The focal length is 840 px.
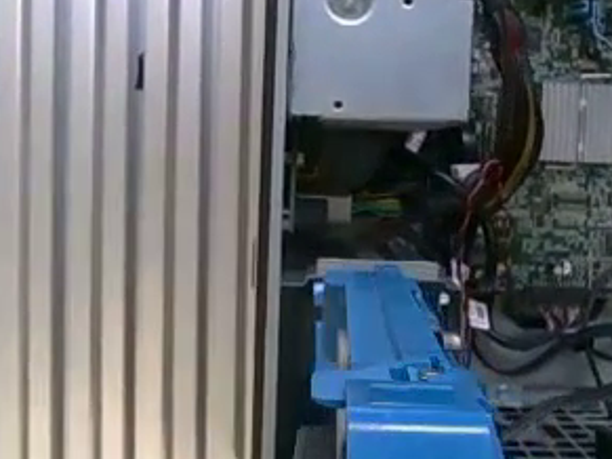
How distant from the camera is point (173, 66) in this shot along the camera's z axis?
0.473m

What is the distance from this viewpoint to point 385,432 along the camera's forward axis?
11.1 cm

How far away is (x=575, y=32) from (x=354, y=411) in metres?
0.373

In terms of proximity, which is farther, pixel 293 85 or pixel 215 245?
pixel 215 245

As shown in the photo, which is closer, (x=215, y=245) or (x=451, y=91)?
(x=451, y=91)

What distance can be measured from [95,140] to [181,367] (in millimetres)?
139

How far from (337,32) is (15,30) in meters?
0.249

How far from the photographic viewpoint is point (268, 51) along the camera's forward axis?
0.293m

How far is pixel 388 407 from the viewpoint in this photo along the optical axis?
0.388ft

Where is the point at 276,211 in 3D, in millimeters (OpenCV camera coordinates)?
(-10, -6, 294)

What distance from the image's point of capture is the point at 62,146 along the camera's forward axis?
0.476 m

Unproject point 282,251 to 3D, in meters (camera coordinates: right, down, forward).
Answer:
(-0.009, 0.008, 0.315)

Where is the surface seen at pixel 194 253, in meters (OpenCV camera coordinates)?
(-0.063, 0.014, 0.480)

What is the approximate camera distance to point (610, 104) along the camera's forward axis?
43.4 centimetres

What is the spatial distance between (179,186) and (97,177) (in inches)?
1.83

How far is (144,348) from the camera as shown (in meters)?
0.483

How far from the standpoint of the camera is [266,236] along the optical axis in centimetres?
29.5

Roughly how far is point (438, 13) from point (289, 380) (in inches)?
5.76

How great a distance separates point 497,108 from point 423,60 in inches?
4.24

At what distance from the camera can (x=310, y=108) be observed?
0.296 m

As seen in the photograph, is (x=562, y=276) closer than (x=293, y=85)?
No
